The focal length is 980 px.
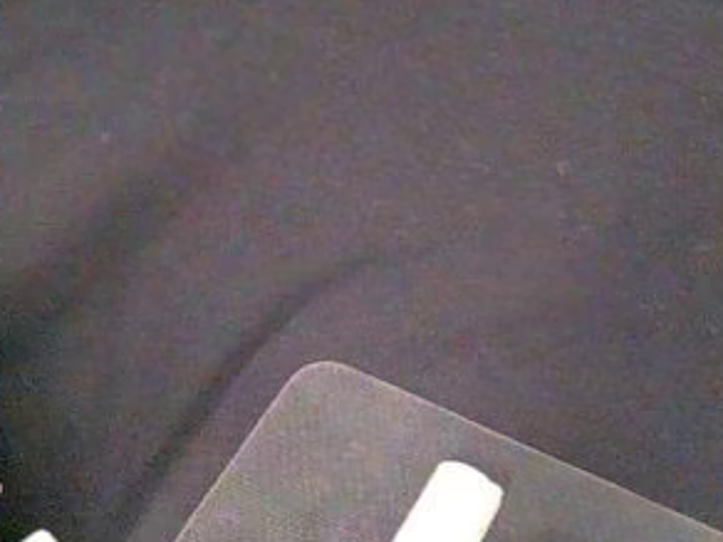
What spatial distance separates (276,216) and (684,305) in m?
0.103

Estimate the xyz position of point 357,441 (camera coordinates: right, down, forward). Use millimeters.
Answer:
(-1, 37, 209)

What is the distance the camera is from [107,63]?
295 mm

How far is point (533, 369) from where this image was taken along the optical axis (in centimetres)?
22.2

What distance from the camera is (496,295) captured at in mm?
236

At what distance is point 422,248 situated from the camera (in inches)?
9.70

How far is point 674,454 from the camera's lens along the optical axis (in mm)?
209

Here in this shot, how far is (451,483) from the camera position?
19.9 centimetres

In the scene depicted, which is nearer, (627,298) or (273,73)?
(627,298)

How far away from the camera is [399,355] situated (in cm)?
22.5

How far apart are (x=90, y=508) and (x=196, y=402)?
0.033 m

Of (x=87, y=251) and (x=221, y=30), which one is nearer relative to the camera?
(x=87, y=251)

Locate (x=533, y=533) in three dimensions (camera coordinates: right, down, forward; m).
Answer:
(0.034, 0.053, 0.196)

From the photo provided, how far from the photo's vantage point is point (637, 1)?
31.4cm

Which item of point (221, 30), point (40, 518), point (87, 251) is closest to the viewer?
point (40, 518)

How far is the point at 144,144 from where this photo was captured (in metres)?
0.271

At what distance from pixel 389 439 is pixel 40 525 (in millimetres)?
75

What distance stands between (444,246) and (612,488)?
75mm

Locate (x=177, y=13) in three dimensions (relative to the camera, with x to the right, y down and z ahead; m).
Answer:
(-0.059, -0.082, 0.311)

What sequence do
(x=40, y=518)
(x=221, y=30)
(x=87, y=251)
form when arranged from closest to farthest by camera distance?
(x=40, y=518)
(x=87, y=251)
(x=221, y=30)

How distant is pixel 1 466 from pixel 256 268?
0.076 meters

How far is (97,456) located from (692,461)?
0.126m

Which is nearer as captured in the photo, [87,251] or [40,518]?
[40,518]
